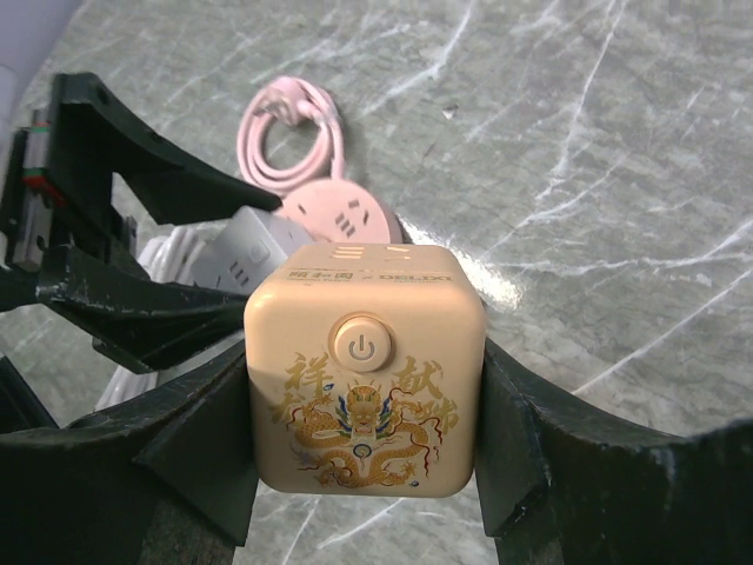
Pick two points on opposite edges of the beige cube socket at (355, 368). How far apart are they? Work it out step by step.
Actual span ≈ 5.5 cm
Edges: (247, 366), (481, 372)
Span in pixels = √((481 − 247)² + (372 − 366)²) = 234 px
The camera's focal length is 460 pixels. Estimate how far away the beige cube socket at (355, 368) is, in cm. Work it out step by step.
Distance from the camera = focal length × actual span / span in pixels = 460 × 5.5 / 234 = 10.8 cm
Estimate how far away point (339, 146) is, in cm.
36.0
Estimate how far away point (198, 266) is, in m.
0.29
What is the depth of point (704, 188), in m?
0.28
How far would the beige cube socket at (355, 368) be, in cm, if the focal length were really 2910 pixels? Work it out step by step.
Distance from the camera = focal length × actual span / span in pixels = 2910 × 5.5 / 234 = 68.4 cm
